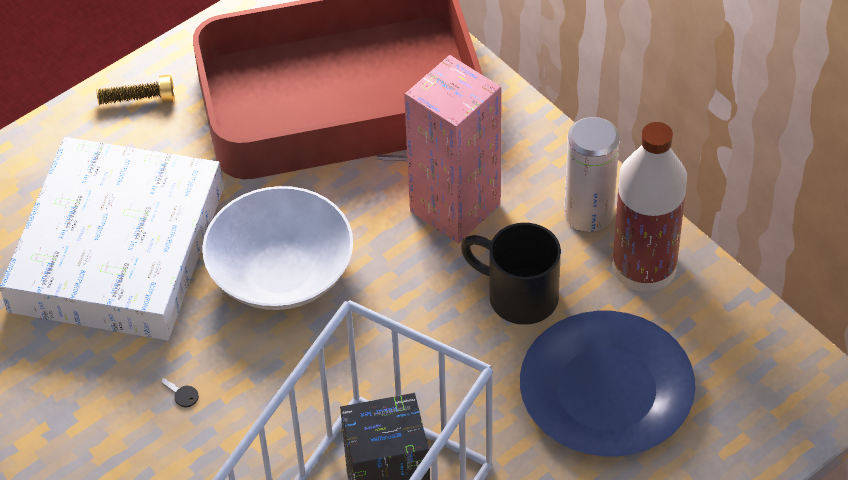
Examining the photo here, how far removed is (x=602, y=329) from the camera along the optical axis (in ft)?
7.059

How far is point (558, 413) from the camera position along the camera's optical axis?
2.094m

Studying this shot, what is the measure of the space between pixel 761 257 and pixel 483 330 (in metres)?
0.512

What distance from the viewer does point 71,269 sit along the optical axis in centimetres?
217.2

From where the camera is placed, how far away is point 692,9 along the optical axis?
7.770 ft

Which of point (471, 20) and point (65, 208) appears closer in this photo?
point (65, 208)

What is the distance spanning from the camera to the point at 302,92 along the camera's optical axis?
237.1cm

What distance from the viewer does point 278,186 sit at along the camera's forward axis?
223.4cm

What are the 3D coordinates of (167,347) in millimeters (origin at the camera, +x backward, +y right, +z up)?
(-2165, -264, -111)

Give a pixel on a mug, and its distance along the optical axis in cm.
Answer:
(520, 271), 220.9 cm

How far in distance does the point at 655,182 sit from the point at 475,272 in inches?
9.67

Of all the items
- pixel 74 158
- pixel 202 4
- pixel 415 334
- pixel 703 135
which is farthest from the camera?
pixel 202 4

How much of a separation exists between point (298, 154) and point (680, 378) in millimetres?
489

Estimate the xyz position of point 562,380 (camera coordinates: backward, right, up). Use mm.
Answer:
(-2124, 140, -142)

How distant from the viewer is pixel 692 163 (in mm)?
2550

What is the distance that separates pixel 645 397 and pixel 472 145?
0.309 metres

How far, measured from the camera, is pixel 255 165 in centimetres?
228.3

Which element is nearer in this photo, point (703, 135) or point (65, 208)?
point (65, 208)
